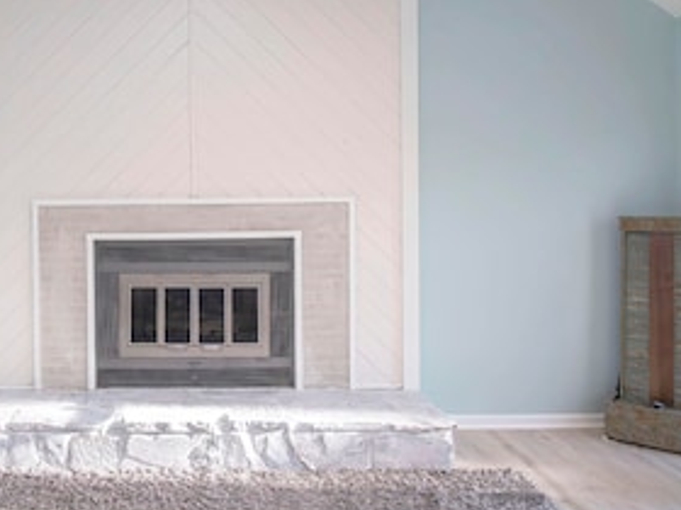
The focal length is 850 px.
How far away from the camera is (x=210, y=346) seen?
4585 mm

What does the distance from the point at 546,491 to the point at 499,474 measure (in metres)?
0.22

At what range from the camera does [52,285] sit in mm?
4451

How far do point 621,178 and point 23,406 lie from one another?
11.1ft

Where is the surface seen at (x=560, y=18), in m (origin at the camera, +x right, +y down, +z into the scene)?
(1.16, -1.28, 4.81)

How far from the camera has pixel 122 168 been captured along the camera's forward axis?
4472 mm

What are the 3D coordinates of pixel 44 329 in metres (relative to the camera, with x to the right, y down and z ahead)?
(-1.59, 0.41, 4.45)

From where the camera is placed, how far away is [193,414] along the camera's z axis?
408 centimetres

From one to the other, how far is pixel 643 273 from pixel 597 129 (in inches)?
31.2

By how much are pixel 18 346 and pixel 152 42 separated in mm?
1801

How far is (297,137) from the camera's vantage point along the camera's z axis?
15.1ft

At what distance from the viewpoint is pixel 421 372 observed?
481 centimetres

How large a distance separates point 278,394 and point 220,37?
1.92 m

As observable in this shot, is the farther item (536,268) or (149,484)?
(536,268)

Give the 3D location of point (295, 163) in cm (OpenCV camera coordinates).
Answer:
(-25, -49, 462)

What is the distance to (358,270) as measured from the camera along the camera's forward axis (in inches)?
186

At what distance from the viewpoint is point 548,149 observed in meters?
4.84

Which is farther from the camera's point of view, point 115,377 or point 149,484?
point 115,377

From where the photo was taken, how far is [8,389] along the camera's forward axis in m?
4.39

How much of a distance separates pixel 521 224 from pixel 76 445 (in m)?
2.61

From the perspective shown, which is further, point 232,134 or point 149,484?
point 232,134
